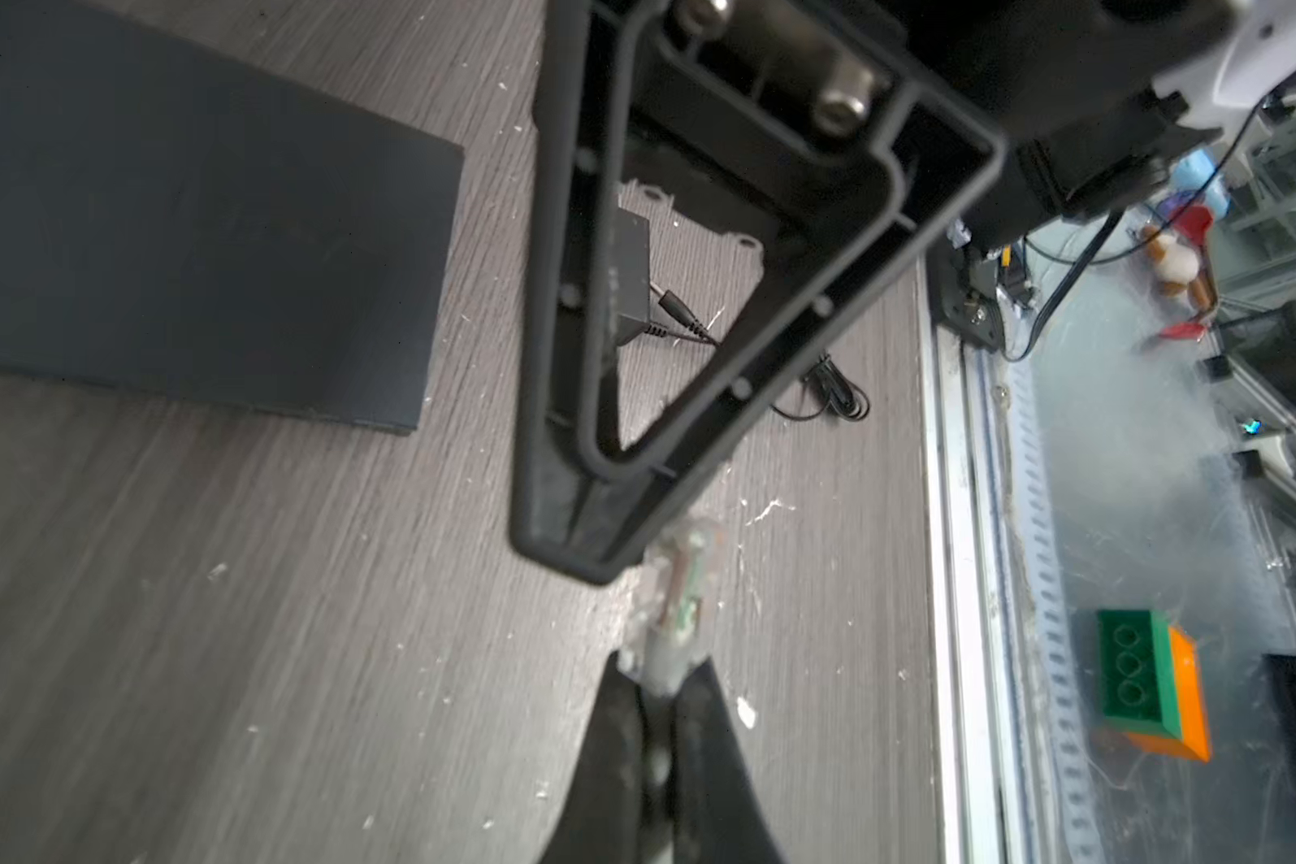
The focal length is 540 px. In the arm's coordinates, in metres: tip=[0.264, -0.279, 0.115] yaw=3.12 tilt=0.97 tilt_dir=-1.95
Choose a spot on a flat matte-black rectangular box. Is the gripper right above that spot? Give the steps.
Flat matte-black rectangular box: pixel (149, 228)
Spot straight below the gripper: (500, 663)
Error right in the image ~ -0.112 m
Error up in the image ~ 0.102 m
Image right, in the arm's axes = (cos(yaw), sin(yaw)) = (cos(3.12), sin(3.12)) = (-1.000, 0.022)
Image up, in the arm's axes = (-sin(yaw), cos(yaw)) = (-0.022, -1.000)
Move = error right * image right + error up * image up = -0.112 * (-1.000, 0.022) + 0.102 * (-0.022, -1.000) = (0.110, -0.104) m
New position = tip + move = (0.264, -0.279) + (0.110, -0.104) = (0.374, -0.383) m
Distance to move = sqrt(0.110**2 + (-0.104)**2) = 0.151 m
Lined up (within 0.02 m)? 0.151 >= 0.02, so no
